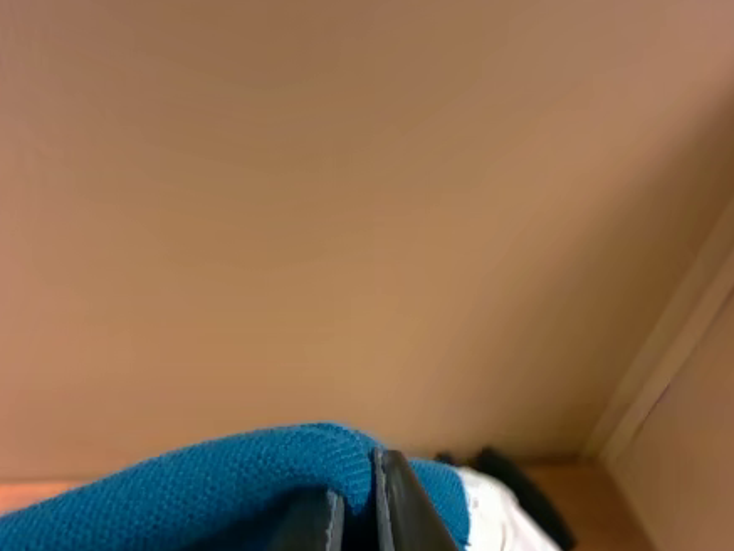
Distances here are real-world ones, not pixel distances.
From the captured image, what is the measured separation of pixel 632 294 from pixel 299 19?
1.652ft

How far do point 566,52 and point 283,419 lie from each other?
0.56 meters

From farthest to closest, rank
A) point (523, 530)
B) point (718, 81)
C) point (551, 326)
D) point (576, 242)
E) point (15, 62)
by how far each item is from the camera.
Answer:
point (523, 530) → point (551, 326) → point (576, 242) → point (718, 81) → point (15, 62)

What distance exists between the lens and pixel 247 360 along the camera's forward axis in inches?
26.63

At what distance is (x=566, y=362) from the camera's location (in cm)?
73.5

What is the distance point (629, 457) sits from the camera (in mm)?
814

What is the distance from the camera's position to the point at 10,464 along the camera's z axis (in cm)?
74.6

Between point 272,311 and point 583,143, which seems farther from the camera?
point 272,311

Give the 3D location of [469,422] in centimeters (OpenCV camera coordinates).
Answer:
(15.0, 21.4, 79.4)

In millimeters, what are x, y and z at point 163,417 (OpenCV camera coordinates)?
(-269, 188, 721)

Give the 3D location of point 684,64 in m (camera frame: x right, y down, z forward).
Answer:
(0.291, -0.193, 0.493)

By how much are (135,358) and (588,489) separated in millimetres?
692

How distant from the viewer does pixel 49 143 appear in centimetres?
49.3

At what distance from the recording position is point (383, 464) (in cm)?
8.3

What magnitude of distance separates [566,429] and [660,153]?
0.45 m

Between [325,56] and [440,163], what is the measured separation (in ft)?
0.50

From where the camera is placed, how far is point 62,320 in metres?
0.61

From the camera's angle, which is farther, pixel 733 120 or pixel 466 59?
pixel 733 120

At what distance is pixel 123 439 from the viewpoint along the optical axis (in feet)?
2.42

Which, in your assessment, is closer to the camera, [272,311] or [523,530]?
[272,311]

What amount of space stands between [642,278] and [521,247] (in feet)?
0.56

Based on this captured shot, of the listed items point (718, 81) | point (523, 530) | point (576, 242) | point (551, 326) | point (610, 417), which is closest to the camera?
point (718, 81)

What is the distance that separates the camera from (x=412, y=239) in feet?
1.93
